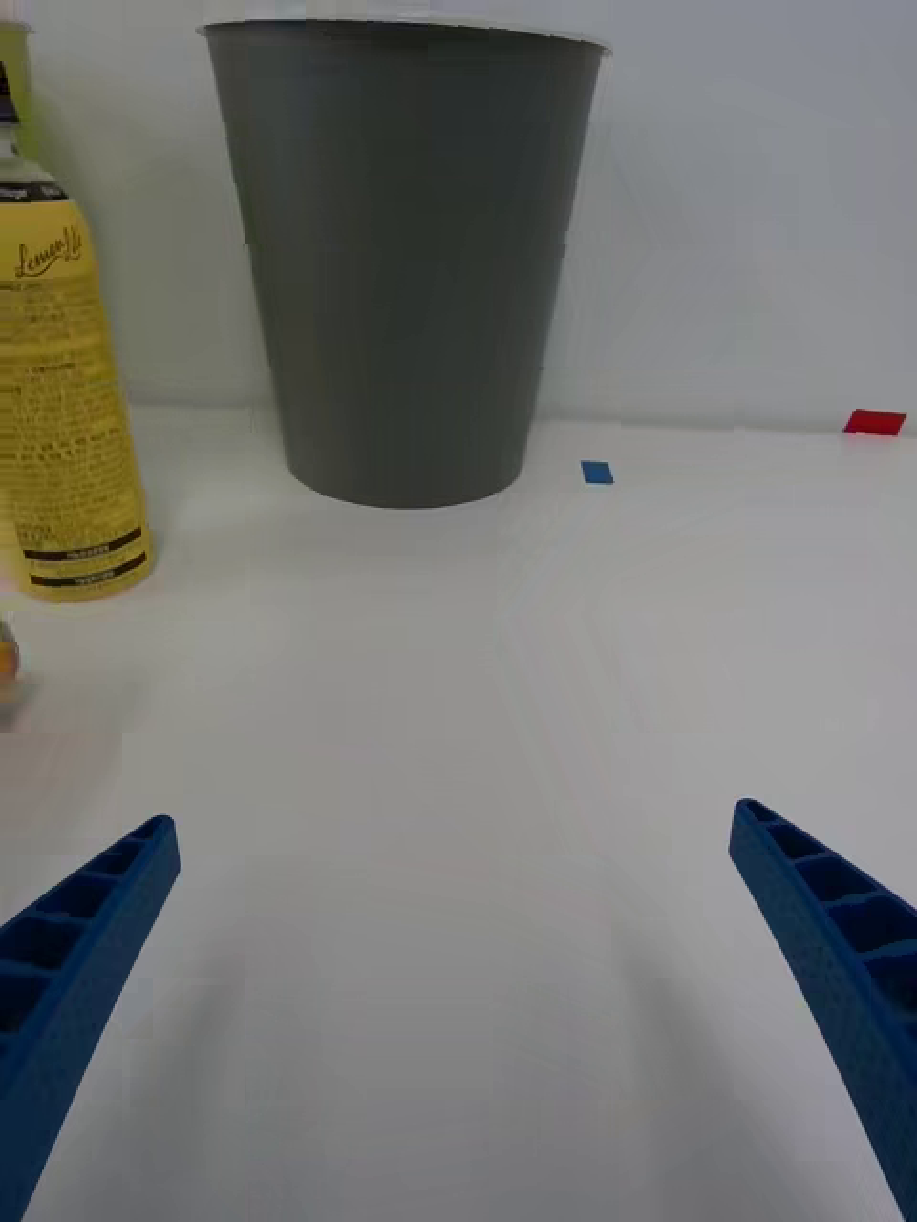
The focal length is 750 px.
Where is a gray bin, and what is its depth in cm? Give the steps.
Position in the image: (404, 268)
Edge pixels: (388, 508), (406, 22)
Size in the image = √((406 - 388)² + (508 - 22)²) = 486 px
Physical size ≈ 22.8 cm
Depth = focal length × physical size / size in the image = 750 × 22.8 / 486 = 35.2 cm
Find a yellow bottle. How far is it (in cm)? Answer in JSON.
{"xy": [69, 411], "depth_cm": 30.1}
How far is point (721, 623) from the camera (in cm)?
35.6
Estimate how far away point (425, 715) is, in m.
0.290
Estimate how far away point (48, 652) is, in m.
0.311
